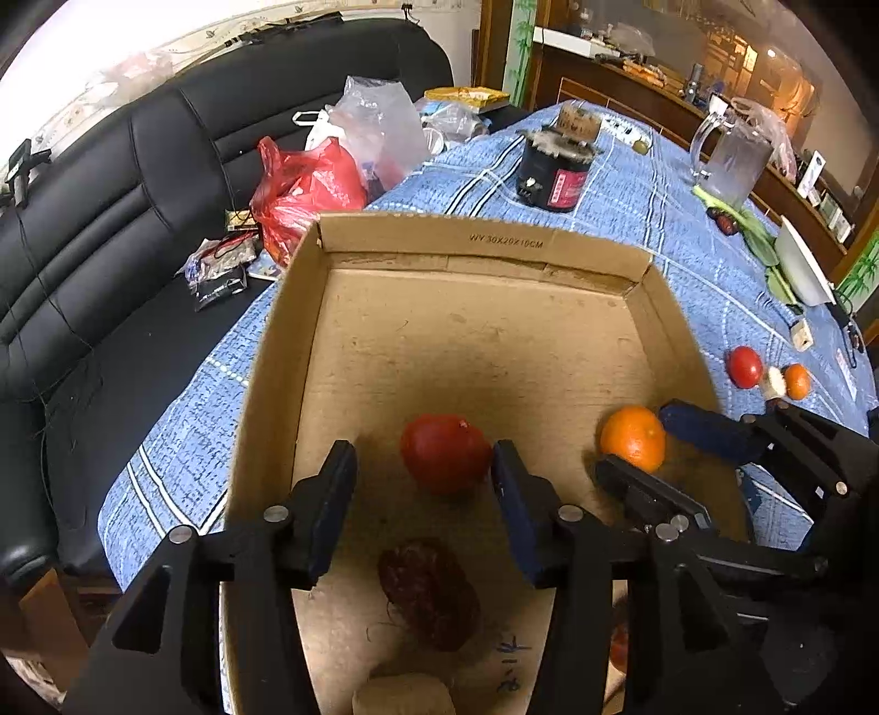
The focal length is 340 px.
Which sits further from the lens, the red tomato at column 445, row 454 or the shallow cardboard box at column 484, row 251?
The shallow cardboard box
will need to grip the red tomato at column 445, row 454, how wide is it
Give it in centimeters.
Approx. 3.3 cm
I want to know how far the dark red date at column 429, row 592 is from the camera. Give it in centimeters.
Approx. 8.6 cm
What is the direct line distance between the dark red date at column 429, row 592 and the shallow cardboard box at column 484, row 251 (centimeters)?
Approx. 15.8 cm
